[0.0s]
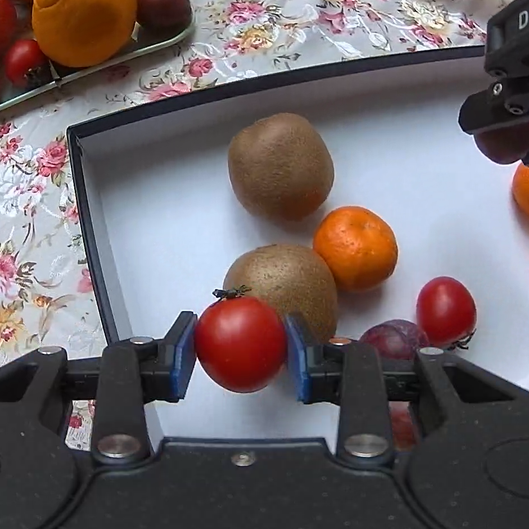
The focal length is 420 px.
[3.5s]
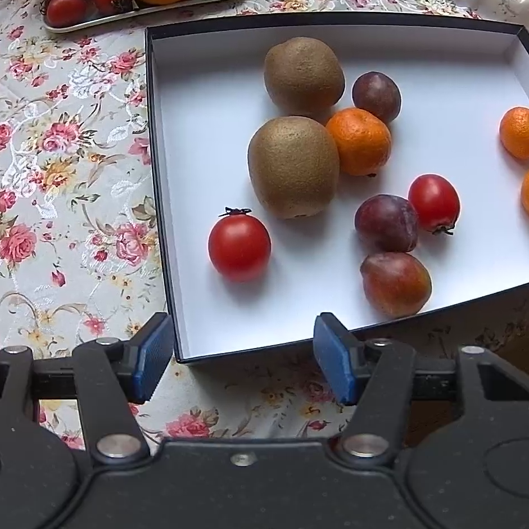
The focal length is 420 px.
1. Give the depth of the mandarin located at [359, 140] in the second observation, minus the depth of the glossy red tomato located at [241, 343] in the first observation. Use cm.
11.1 cm
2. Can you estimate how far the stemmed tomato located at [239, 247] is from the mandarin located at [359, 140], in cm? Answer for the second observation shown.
9.5 cm
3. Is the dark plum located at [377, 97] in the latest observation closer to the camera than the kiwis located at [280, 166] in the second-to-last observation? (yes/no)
no
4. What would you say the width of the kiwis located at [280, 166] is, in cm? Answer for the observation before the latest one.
5.0 cm
